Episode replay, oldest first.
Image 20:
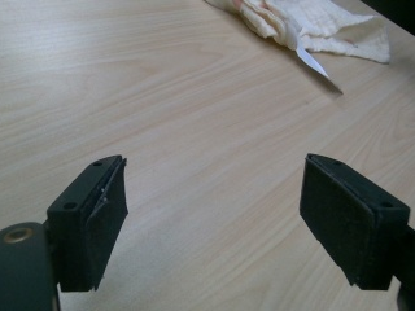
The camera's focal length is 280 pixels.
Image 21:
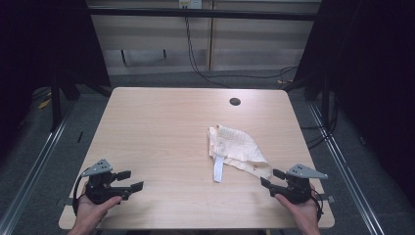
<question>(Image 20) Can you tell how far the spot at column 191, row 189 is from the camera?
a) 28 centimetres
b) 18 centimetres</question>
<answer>b</answer>
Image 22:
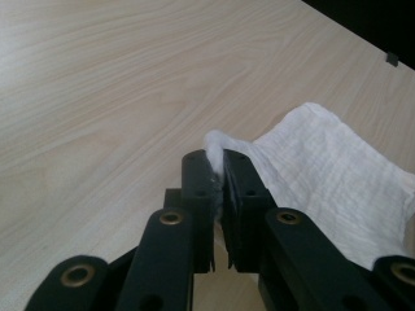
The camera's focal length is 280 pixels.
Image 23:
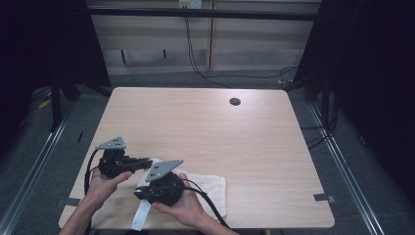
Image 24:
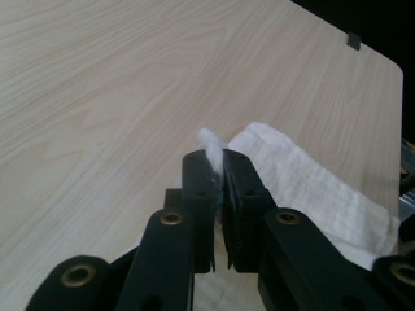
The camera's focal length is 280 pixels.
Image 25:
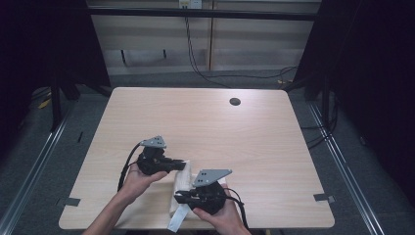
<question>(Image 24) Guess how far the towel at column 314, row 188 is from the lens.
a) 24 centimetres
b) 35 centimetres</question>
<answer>a</answer>
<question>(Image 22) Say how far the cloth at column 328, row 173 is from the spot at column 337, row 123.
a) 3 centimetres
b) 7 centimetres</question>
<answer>b</answer>
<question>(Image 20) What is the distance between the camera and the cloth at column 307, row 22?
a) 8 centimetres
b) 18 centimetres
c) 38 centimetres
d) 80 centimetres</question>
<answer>c</answer>
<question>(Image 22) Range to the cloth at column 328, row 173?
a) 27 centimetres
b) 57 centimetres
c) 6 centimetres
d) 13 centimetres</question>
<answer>a</answer>
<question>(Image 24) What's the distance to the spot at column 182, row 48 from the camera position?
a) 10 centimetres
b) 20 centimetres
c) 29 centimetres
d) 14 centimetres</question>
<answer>c</answer>
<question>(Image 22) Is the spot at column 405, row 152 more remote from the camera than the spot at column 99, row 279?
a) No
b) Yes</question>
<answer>b</answer>
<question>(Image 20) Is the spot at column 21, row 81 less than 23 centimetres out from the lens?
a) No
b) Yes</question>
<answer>b</answer>
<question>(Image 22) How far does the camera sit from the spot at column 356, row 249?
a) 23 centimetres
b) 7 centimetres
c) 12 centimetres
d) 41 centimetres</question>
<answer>a</answer>
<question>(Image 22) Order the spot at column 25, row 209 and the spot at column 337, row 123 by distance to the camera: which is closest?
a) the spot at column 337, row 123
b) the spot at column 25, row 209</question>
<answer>b</answer>
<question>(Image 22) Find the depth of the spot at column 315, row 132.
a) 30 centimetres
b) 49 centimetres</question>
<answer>a</answer>
